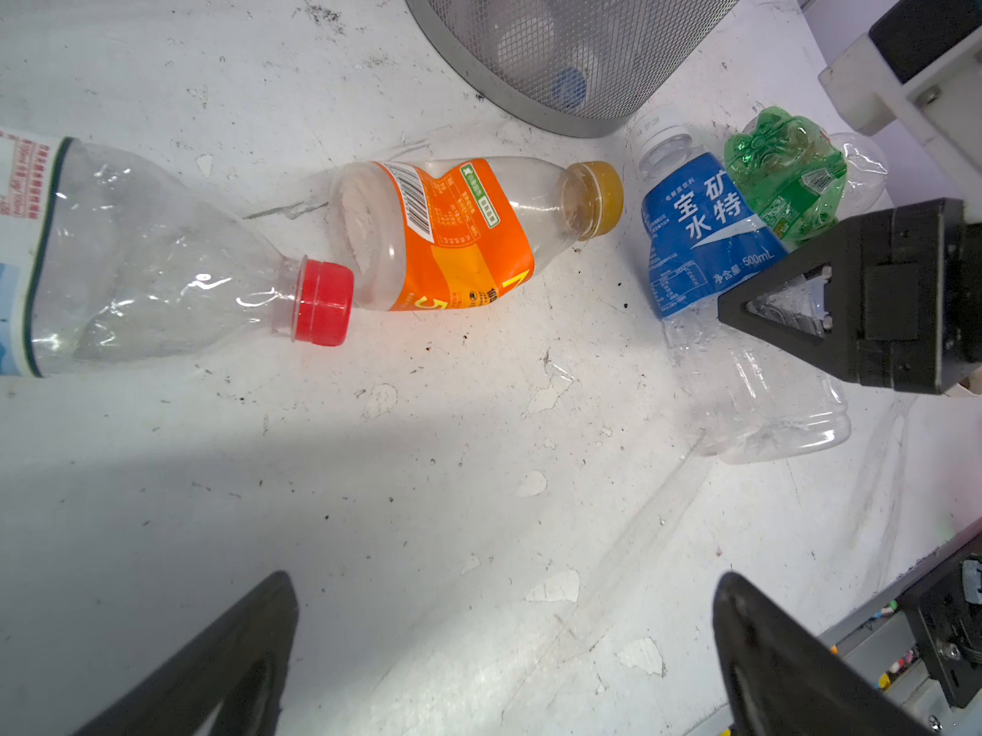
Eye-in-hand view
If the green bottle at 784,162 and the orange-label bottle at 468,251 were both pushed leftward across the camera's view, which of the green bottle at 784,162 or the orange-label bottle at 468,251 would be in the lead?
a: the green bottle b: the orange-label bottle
b
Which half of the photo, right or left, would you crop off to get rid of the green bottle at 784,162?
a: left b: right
b
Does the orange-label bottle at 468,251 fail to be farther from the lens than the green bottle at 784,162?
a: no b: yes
b
